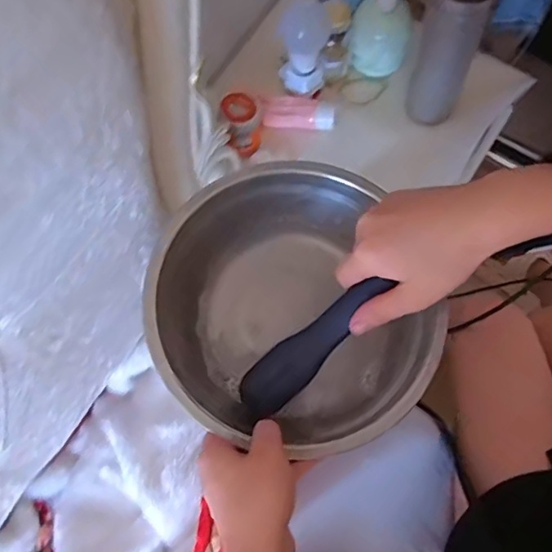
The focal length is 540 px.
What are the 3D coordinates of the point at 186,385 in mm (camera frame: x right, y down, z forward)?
(-66, 81, 396)

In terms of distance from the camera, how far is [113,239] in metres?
0.429

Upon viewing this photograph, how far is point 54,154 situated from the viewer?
0.339m

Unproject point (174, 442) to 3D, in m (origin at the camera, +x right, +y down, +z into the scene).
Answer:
(-0.094, 0.156, 0.496)

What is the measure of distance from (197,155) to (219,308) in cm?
15.8

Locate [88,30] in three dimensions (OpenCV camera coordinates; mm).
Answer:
(-104, -135, 319)

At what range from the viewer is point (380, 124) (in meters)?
0.737

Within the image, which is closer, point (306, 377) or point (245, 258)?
point (306, 377)

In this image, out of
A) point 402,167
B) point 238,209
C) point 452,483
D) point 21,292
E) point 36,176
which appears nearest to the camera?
point 36,176

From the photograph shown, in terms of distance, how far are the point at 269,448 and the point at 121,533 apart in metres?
0.241

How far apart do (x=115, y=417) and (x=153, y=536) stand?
12.5 cm

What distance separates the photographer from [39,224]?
35.7cm

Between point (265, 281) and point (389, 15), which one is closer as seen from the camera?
point (265, 281)

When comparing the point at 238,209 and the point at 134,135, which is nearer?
the point at 134,135

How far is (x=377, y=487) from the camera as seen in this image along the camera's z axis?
0.497 metres

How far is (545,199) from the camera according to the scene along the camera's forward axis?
32.7 centimetres

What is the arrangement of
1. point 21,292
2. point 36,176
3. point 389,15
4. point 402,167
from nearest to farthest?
point 36,176
point 21,292
point 389,15
point 402,167

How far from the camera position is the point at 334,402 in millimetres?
436

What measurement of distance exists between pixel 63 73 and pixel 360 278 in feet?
0.719

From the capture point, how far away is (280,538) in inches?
11.99

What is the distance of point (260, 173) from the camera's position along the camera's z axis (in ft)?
1.429

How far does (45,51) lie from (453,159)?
61.1 centimetres

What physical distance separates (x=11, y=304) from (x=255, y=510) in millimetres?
216
